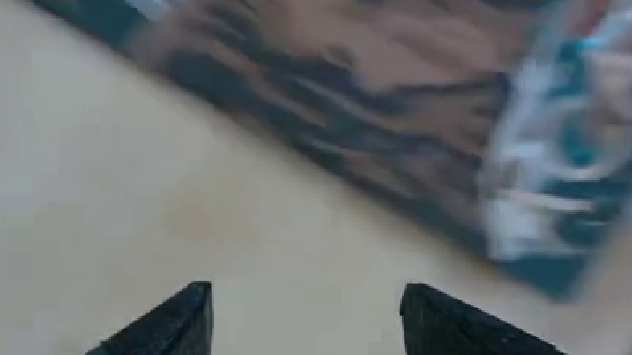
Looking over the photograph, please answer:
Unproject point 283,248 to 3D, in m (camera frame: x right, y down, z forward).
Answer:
(-0.012, 0.025, 0.186)

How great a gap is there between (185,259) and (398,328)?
0.091 metres

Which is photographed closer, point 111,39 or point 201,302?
point 201,302

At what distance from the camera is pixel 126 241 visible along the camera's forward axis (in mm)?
163

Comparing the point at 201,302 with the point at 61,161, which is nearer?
the point at 201,302

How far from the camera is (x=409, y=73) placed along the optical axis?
0.204 meters

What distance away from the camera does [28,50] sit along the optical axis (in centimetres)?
15.0

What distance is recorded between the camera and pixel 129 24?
162 mm

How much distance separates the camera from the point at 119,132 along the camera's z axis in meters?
0.162

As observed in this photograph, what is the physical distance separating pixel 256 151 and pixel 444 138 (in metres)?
0.077

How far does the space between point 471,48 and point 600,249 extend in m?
0.109

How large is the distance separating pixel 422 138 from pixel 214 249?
0.090m

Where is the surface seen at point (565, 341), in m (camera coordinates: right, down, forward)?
(0.109, 0.073, 0.241)

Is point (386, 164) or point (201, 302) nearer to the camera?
point (201, 302)

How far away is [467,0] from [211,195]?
0.405 feet

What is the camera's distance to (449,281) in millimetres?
217

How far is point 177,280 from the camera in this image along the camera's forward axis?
17.1cm

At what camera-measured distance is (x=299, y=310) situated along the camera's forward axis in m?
0.190

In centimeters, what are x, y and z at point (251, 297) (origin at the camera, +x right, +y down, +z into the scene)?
(-2.3, 4.3, 18.2)

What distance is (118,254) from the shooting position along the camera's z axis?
0.533ft

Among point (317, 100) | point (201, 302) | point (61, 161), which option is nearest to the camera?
point (201, 302)

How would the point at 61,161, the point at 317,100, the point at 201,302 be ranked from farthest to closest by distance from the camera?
the point at 317,100
the point at 61,161
the point at 201,302

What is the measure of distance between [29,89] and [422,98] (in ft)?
0.454
